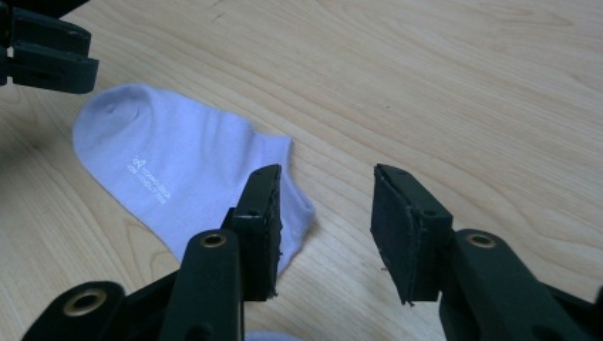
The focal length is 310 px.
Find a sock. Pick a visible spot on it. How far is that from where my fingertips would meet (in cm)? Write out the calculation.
Where the fingertips would meet: pixel (325, 188), depth ≈ 11.2 cm
Sock: pixel (169, 152), depth ≈ 19.2 cm
Forward = object depth - fingertip depth = 19.2 - 11.2 = 8.0 cm
Right of the fingertips ≈ -9.0 cm
Down from the fingertips ≈ -1.7 cm
Distance = √(forward² + right² + down²) = √(8.0² + (-9.0)² + (-1.7)²) = 12.2 cm
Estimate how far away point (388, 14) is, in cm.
24.2
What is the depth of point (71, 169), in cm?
20.5
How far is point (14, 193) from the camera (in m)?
0.201
